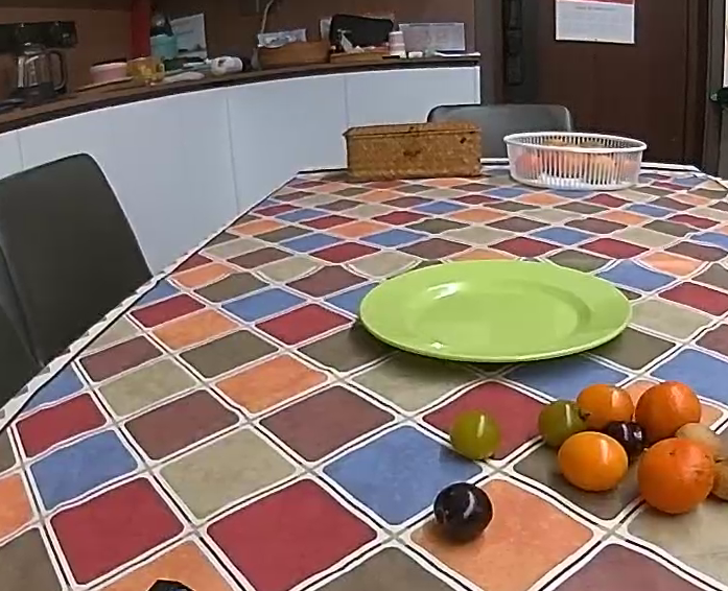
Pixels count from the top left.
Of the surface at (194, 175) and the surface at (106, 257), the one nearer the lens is the surface at (106, 257).
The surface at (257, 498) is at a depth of 1 ft.
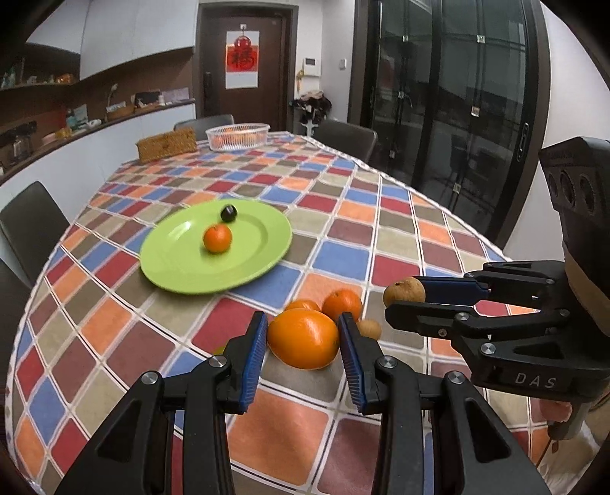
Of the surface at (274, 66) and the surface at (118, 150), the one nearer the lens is the surface at (118, 150).
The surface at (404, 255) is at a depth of 1 ft.
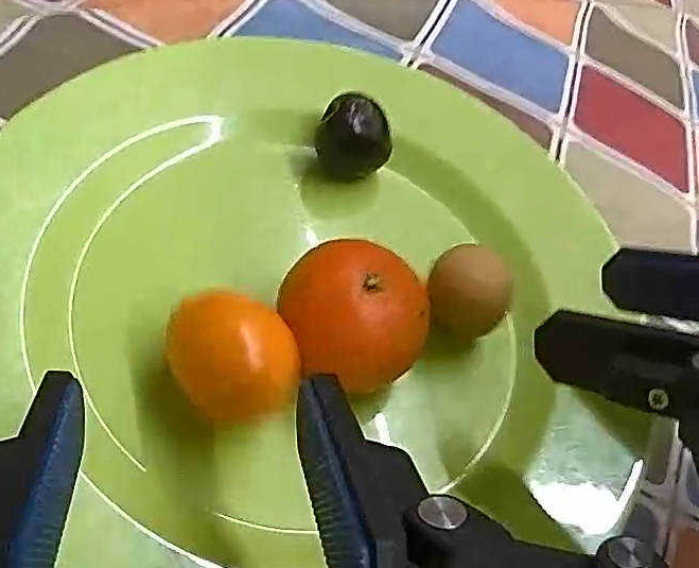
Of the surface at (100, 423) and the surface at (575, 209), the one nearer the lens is the surface at (100, 423).
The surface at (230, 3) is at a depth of 1 ft.
